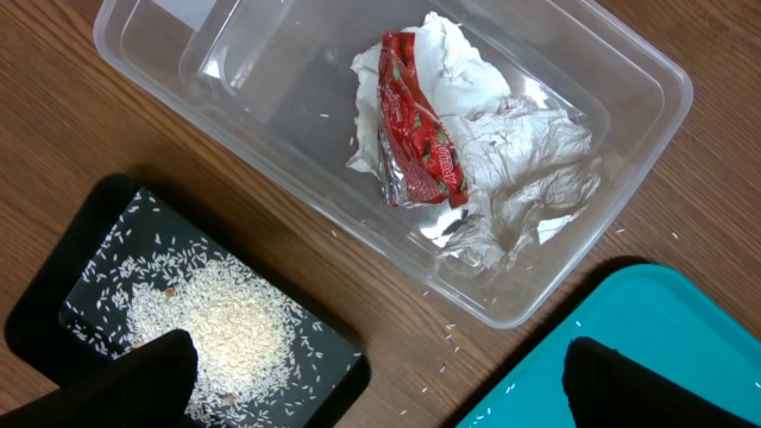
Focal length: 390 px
What's the left-right separation from the fingertips to the red wrapper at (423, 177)? Answer in centimetres. No need to be exact. Positive means right.
=> 3
How far forward, along the gripper's axis, is the red wrapper from the tips of the jaws? Answer in centimetres. No need to be exact.
=> 19
